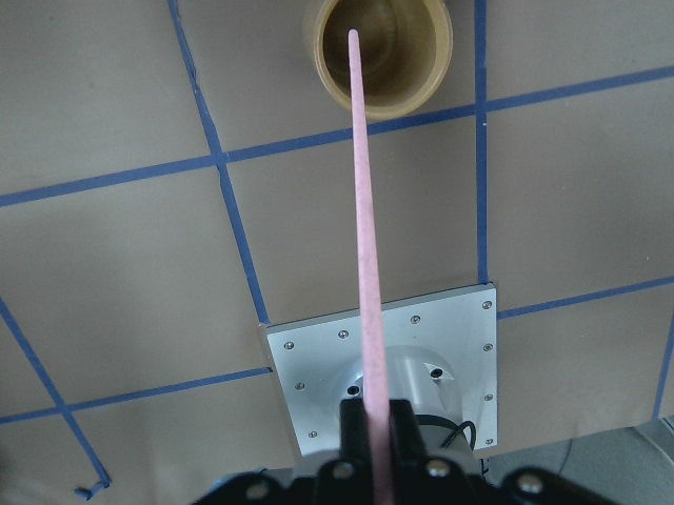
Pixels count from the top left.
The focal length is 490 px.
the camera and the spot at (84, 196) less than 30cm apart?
No
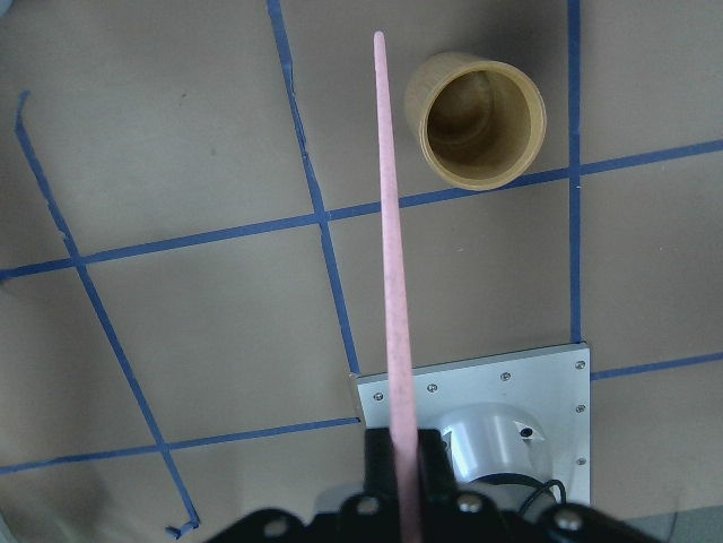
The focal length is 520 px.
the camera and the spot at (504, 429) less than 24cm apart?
No
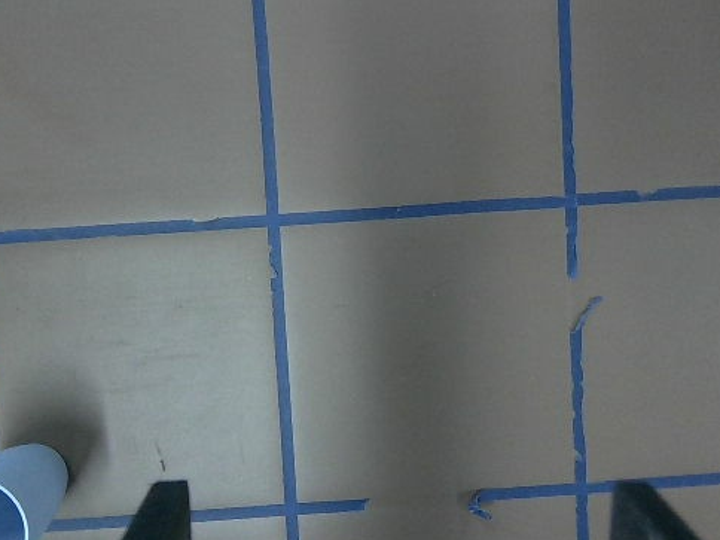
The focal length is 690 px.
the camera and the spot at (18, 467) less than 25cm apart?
No
